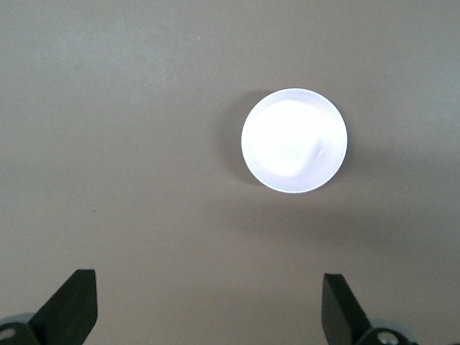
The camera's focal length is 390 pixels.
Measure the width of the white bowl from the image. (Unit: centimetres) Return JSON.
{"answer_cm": 12.3}
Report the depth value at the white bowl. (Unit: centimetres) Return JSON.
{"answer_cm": 46.6}
